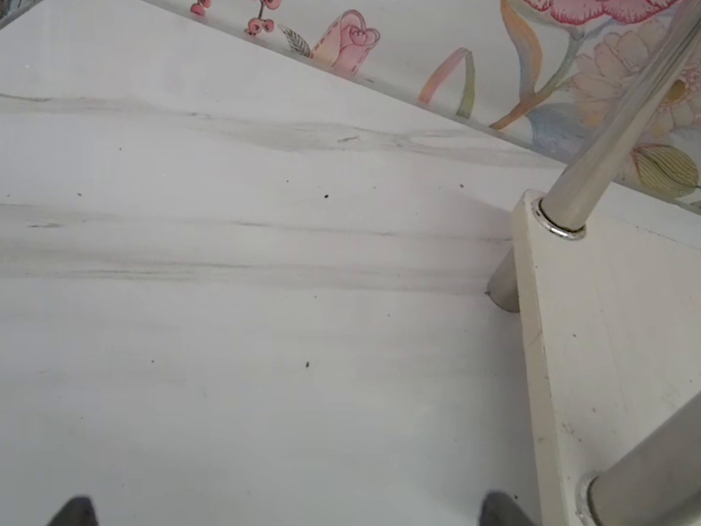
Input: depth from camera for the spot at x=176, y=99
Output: I'd say 0.416 meters.
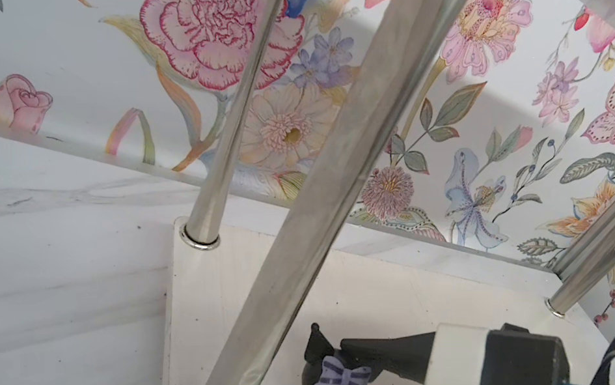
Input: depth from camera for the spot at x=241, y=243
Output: I'd say 0.376 meters.
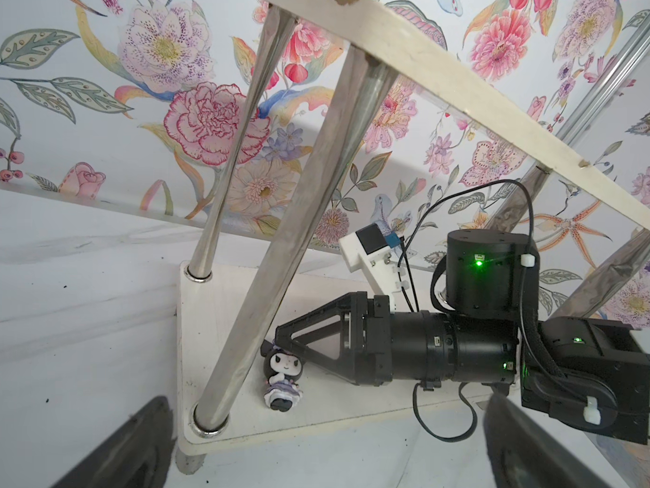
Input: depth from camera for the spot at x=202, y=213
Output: I'd say 0.593 meters.
